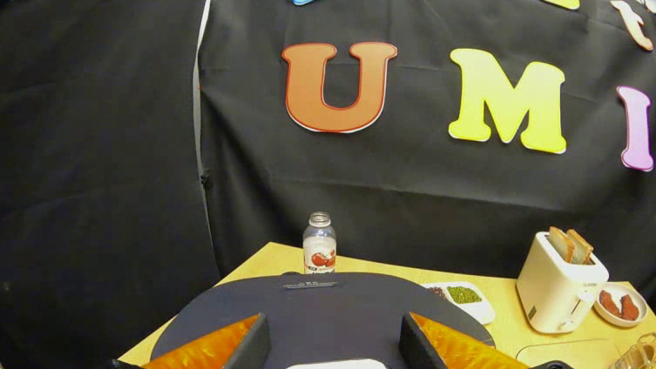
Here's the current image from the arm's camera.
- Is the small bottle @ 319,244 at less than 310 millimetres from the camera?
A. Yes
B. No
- B
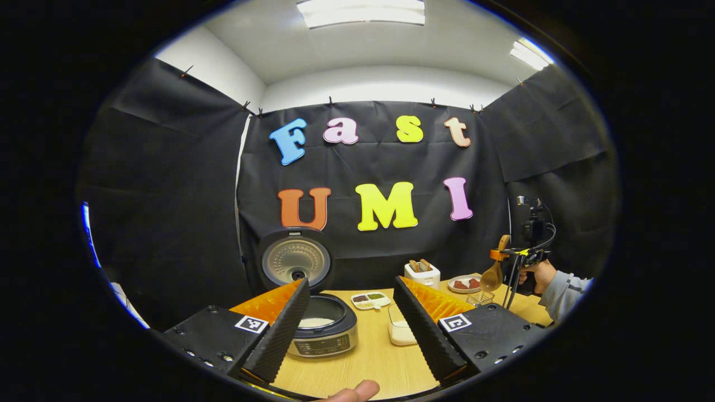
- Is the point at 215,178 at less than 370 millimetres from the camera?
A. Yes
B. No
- B
